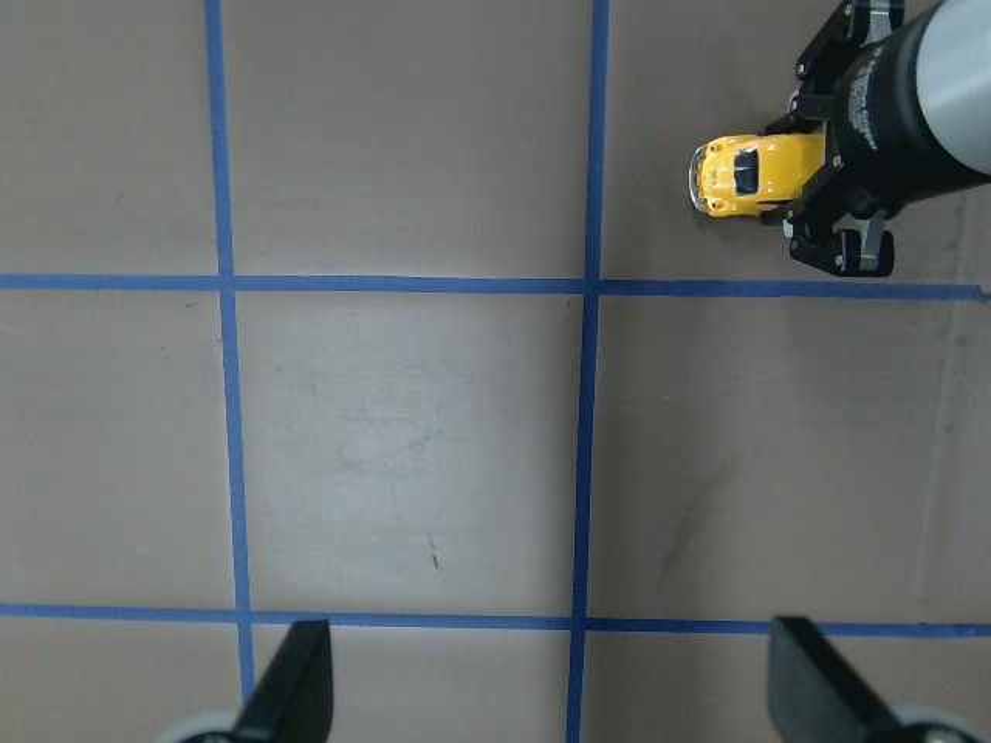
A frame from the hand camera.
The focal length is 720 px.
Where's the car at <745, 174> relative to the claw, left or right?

right

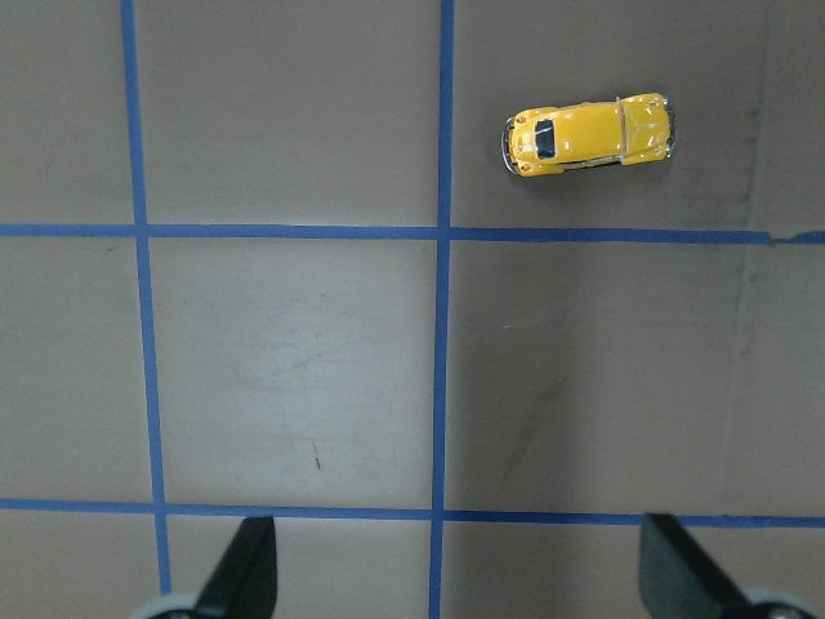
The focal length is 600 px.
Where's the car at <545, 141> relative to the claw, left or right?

right

